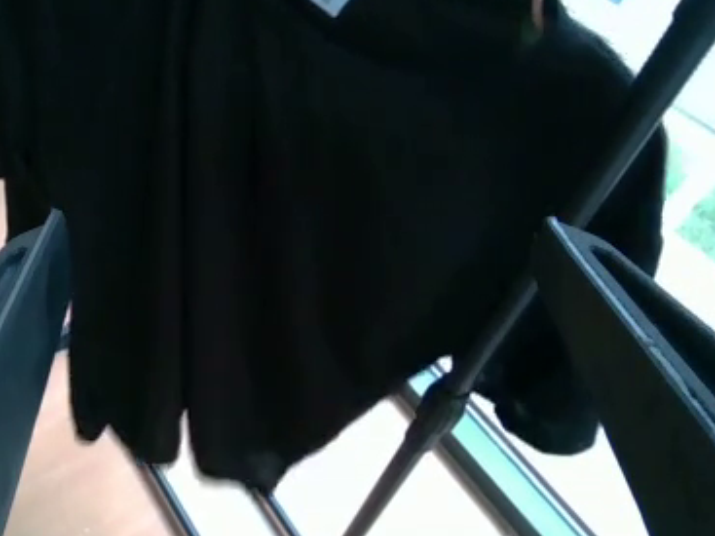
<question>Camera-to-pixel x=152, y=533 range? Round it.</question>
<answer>roughly 44 inches</answer>
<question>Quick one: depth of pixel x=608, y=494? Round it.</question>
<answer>roughly 50 inches</answer>
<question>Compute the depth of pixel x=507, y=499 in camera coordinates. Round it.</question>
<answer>roughly 50 inches</answer>
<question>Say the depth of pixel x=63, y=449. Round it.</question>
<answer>roughly 46 inches</answer>
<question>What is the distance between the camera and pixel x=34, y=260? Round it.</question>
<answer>roughly 4 inches</answer>
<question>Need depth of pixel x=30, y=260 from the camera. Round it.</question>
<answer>roughly 4 inches</answer>
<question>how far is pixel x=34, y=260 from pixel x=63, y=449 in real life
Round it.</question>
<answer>roughly 48 inches</answer>
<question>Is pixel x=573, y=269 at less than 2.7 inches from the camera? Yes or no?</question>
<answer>no</answer>
